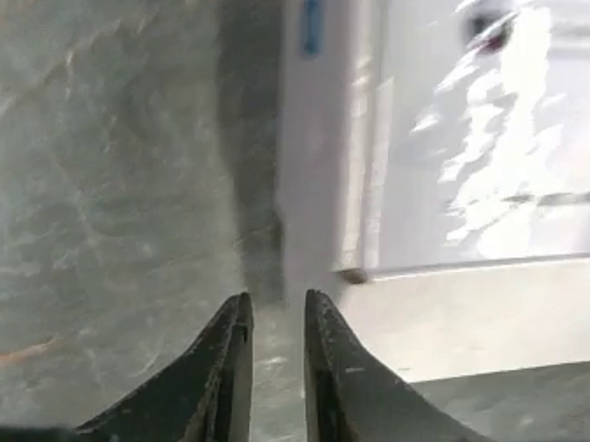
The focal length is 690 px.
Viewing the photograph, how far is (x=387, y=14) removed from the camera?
0.154 meters

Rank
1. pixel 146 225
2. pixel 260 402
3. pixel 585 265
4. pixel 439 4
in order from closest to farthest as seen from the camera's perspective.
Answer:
pixel 439 4 < pixel 585 265 < pixel 146 225 < pixel 260 402

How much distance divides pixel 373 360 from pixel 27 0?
0.141m

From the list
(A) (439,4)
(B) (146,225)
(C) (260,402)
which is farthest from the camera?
(C) (260,402)

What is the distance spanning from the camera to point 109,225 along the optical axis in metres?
0.212

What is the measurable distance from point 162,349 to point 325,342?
124 mm

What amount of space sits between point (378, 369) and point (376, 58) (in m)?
0.078

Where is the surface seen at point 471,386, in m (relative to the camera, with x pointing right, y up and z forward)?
(0.071, -0.067, 0.278)

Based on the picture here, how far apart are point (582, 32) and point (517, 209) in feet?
0.154

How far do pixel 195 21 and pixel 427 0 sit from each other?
75 millimetres

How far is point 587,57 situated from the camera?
0.569ft

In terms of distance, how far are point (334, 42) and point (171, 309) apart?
0.353ft

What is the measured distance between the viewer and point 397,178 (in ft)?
0.546

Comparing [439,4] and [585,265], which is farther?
[585,265]

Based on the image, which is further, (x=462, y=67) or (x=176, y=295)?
(x=176, y=295)

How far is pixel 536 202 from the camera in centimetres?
18.3

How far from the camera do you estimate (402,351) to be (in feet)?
0.663

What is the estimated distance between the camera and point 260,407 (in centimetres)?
25.0

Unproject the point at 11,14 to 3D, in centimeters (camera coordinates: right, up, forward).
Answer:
(-7.7, 5.6, 18.6)

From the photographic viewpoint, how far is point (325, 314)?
136 millimetres

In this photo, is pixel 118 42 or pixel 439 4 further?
pixel 118 42

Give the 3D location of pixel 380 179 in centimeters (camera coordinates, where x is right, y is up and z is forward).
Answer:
(2.0, 1.0, 16.5)

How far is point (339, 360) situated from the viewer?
4.31 inches
